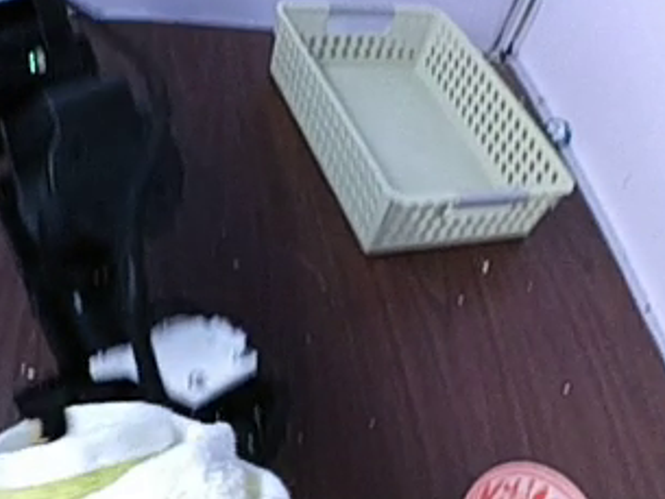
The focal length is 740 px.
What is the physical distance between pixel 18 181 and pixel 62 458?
19.1 cm

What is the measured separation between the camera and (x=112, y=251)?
281mm

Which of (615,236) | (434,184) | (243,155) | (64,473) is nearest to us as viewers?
(64,473)

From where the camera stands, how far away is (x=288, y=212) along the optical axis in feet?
2.175

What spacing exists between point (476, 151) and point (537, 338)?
23.3cm

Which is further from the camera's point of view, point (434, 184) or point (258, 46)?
point (258, 46)

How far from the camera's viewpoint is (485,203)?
639 millimetres

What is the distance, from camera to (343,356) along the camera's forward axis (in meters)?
0.577

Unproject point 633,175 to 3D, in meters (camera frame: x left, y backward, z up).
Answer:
(-0.340, -0.788, 0.087)

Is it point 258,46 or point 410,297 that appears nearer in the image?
point 410,297

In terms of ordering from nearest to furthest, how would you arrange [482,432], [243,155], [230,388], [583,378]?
[230,388] < [482,432] < [583,378] < [243,155]

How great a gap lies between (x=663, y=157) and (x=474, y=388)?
0.357 meters

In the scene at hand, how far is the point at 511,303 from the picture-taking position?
66.8 centimetres

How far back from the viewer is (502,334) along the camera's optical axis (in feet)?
2.096

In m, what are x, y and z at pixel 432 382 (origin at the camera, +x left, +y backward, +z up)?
(-0.081, -0.585, -0.105)

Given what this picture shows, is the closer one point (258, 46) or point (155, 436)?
point (155, 436)

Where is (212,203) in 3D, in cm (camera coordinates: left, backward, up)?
(10.5, -64.4, 4.0)

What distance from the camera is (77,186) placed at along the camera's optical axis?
10.66 inches

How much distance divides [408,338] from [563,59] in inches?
19.92

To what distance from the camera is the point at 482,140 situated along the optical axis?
2.557ft

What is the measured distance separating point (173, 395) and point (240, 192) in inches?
14.43

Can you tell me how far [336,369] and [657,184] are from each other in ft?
1.413

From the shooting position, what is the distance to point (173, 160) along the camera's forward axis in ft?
0.977
